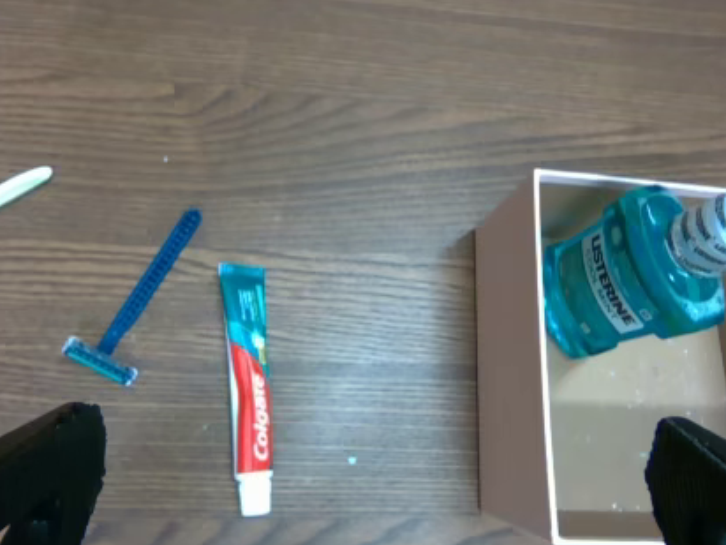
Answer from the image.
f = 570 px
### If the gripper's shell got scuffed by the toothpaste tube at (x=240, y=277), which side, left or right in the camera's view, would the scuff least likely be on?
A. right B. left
A. right

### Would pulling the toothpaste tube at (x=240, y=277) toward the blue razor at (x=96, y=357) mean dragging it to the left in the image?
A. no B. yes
B. yes

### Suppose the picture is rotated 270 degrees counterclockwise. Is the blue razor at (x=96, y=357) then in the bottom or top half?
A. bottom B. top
B. top

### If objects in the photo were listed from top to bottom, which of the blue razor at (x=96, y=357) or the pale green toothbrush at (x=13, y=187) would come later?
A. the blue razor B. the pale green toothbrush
A. the blue razor

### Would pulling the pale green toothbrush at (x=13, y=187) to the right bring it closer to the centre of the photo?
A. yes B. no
A. yes

